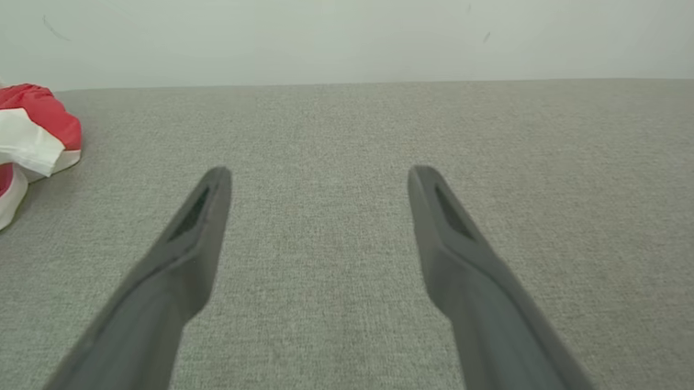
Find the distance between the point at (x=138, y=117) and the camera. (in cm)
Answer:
Approx. 36.4cm.
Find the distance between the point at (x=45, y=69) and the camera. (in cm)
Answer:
Approx. 53.0cm.
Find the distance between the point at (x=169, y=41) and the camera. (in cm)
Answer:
Approx. 52.9cm.
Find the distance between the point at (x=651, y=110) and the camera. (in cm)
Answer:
Approx. 39.3cm.
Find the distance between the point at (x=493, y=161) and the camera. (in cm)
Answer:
Approx. 31.5cm.
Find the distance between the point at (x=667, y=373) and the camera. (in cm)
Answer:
Approx. 20.5cm.
